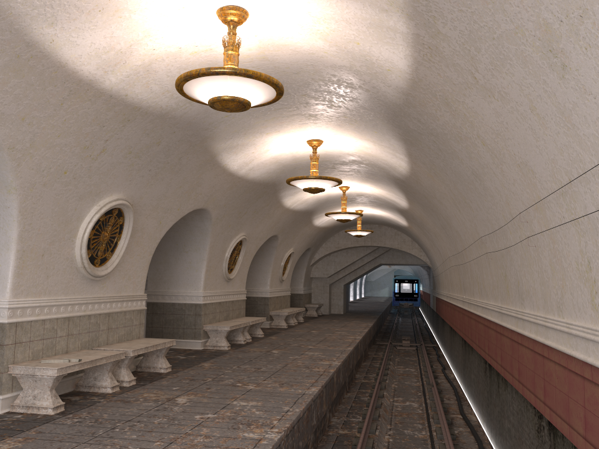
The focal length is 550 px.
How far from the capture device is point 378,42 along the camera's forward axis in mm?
5090

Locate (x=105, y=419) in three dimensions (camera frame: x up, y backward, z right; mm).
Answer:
(-2062, -5837, -2055)

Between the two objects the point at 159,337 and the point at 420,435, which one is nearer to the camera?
the point at 420,435

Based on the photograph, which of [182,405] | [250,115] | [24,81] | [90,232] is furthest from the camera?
[250,115]

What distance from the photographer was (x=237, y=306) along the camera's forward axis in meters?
14.4

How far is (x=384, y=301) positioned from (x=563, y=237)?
42410mm

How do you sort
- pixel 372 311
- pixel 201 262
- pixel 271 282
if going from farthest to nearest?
1. pixel 372 311
2. pixel 271 282
3. pixel 201 262

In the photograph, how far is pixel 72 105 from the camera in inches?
228

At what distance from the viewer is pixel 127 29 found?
17.1ft

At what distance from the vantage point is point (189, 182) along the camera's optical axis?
931 cm

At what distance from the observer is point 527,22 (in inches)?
121

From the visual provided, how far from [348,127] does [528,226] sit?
4.20 m

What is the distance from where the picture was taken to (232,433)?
17.7ft

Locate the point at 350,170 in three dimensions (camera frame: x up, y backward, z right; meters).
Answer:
(1.21, -12.47, 1.15)

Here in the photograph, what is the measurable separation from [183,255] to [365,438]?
220 inches

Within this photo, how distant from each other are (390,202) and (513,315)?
31.3 ft

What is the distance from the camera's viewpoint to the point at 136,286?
9.02 m

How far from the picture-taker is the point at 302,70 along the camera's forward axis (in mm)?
6590

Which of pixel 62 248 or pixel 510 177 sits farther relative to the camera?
pixel 62 248

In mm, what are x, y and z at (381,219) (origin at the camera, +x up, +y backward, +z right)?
(193, -21486, 3170)

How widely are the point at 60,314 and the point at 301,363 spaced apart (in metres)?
4.55

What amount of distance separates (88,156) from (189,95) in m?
2.05

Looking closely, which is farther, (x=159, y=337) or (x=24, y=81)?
(x=159, y=337)
